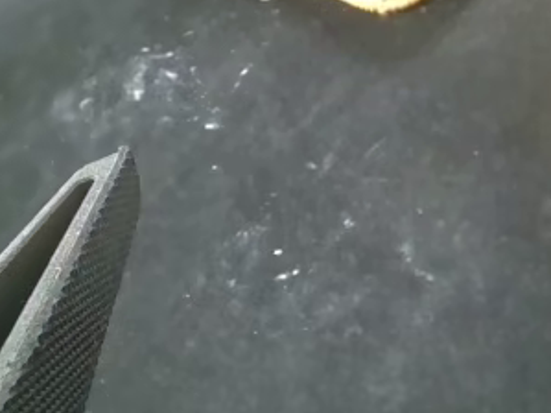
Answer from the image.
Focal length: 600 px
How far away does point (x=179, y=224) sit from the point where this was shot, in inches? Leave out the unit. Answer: 11.8
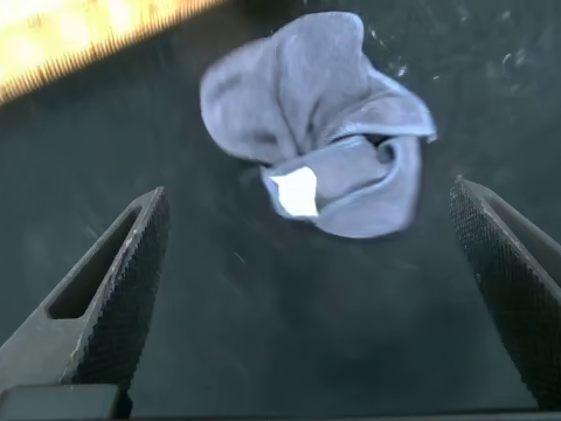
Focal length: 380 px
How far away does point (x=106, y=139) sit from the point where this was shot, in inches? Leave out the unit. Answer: 10.3
